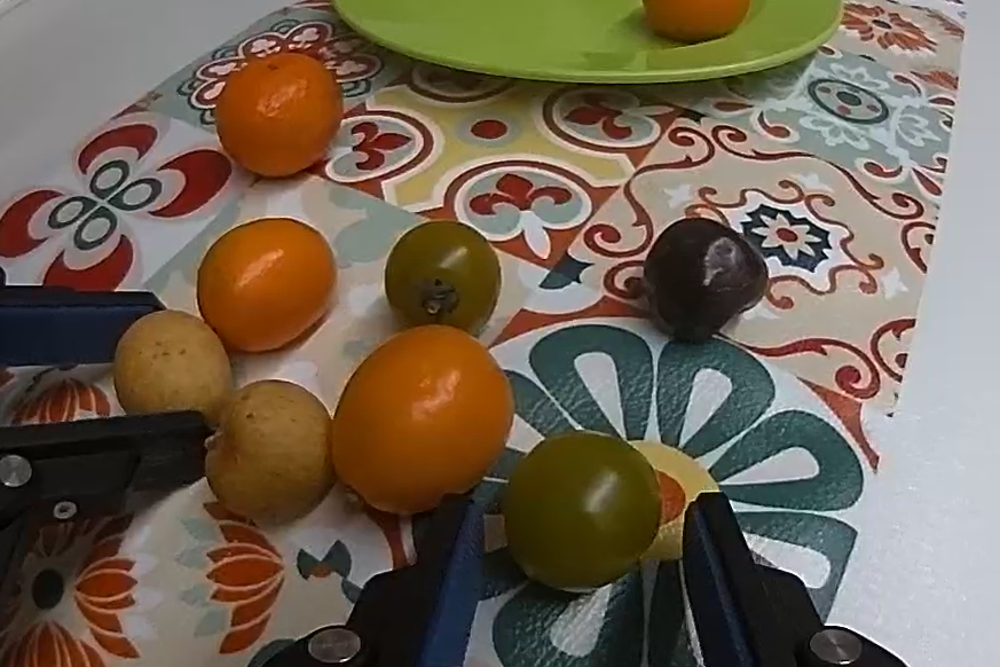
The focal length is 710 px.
If a person has spotted the large orange seen at [283, 103], is looking rightward in the picture the right advice for finding the green fruit seen at [582, 507]?
=> yes
Reading the picture as a north-up map, is the green fruit seen at [582, 507] further north than the large orange seen at [283, 103]?
=> no
Is it wrong to say the large orange seen at [283, 103] isn't to the right of the green fruit seen at [582, 507]?
=> no
Suppose we store range-from-camera for the green fruit seen at [582, 507] and the large orange seen at [283, 103]. Which gets the maximum of the two ranges, the large orange seen at [283, 103] or the green fruit seen at [582, 507]?
=> the large orange
